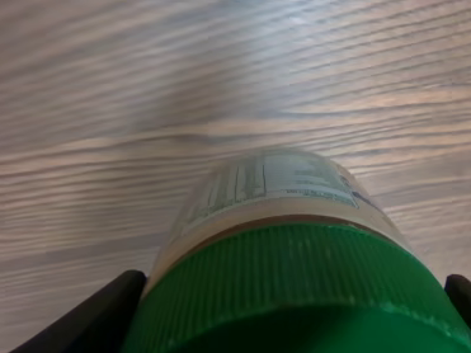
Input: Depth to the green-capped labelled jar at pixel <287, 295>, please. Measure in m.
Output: 0.060 metres.
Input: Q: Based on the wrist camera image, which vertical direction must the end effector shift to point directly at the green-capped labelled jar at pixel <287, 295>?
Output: Up.
